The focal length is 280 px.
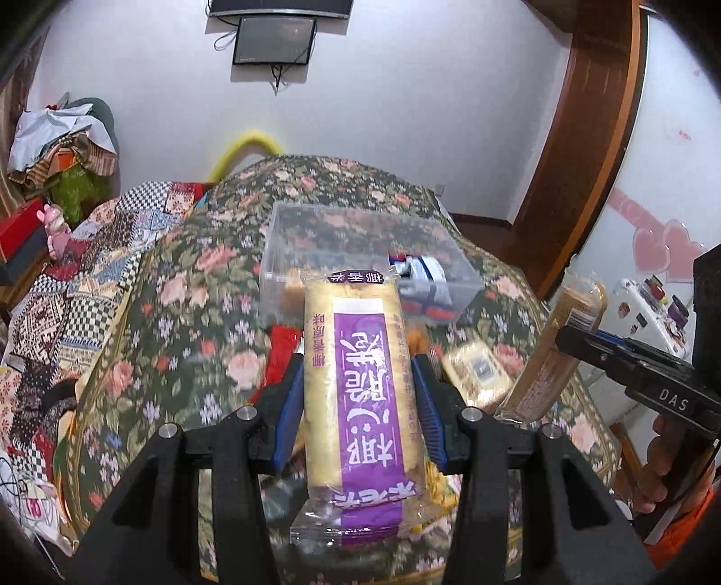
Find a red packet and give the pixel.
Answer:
(280, 360)

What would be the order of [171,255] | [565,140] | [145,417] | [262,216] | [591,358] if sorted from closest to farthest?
[591,358] < [145,417] < [171,255] < [262,216] < [565,140]

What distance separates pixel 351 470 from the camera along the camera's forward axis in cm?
7.9

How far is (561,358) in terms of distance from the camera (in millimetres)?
147

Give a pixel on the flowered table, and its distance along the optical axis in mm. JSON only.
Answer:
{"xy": [189, 288], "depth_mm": 313}

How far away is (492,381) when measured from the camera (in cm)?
23.8

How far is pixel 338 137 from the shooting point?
1440 millimetres

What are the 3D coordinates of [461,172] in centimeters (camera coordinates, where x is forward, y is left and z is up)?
(181.3, -73.5, 87.4)

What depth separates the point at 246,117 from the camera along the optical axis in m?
1.191

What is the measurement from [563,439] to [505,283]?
0.425 meters

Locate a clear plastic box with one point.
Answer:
(361, 252)

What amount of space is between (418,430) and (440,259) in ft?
1.103

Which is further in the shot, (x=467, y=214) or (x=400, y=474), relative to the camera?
(x=467, y=214)

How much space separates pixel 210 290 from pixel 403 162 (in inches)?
65.25

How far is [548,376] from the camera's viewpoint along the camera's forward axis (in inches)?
6.06

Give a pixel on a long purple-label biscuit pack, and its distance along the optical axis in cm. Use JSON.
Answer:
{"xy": [361, 383], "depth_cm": 9.9}

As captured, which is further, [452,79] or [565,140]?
[565,140]

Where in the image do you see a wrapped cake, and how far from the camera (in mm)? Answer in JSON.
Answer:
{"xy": [478, 374], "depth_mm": 248}

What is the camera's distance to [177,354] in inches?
9.53

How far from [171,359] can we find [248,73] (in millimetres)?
1489

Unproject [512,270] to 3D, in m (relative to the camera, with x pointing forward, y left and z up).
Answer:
(0.481, -0.293, 0.040)

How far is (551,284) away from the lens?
1.215 metres
